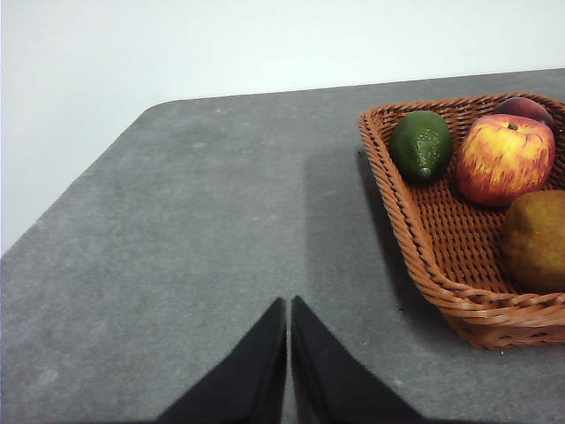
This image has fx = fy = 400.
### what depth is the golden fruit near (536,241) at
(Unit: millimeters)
232 millimeters

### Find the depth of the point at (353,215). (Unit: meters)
0.366 meters

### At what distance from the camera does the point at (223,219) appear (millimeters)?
380 millimeters

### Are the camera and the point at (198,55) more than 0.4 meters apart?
yes

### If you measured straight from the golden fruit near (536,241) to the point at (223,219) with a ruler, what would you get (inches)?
9.9 inches

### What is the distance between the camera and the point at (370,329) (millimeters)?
256 millimeters

